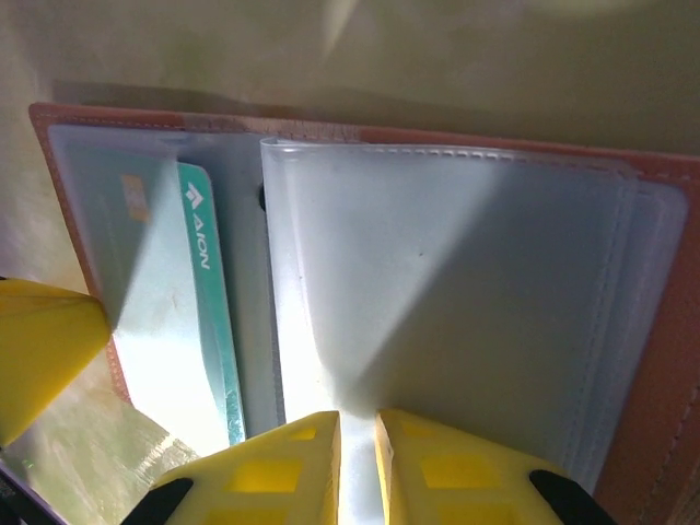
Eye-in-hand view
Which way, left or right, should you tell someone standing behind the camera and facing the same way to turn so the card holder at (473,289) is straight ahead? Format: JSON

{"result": "right"}

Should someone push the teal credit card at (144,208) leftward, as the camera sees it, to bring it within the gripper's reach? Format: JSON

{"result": "no"}

